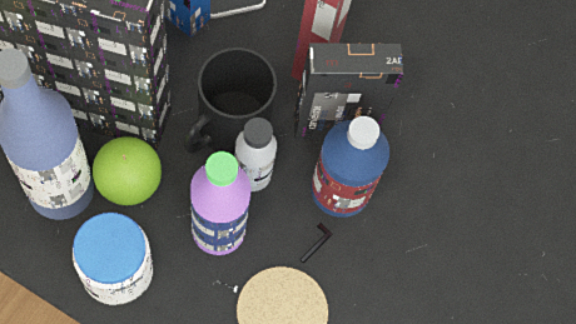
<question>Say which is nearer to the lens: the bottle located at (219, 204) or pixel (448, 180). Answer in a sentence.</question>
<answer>Looking at the bottle located at (219, 204) and pixel (448, 180), what sits nearer the lens is the bottle located at (219, 204).</answer>
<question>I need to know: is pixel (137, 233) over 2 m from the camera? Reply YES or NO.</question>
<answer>NO</answer>
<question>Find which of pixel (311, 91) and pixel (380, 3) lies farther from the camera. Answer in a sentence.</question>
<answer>Of the two, pixel (311, 91) and pixel (380, 3), the farther is pixel (380, 3).</answer>
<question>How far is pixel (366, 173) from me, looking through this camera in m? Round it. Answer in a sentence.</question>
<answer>In camera coordinates, pixel (366, 173) has a depth of 0.95 m.</answer>
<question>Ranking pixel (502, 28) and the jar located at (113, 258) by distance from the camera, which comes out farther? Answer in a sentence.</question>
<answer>Of the two, pixel (502, 28) and the jar located at (113, 258), the farther is pixel (502, 28).</answer>
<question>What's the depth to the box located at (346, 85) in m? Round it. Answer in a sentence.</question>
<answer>Looking through the camera, the box located at (346, 85) is about 0.96 m away.</answer>
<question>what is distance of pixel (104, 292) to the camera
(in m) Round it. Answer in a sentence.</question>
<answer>The range from the camera to pixel (104, 292) is 0.94 m.</answer>
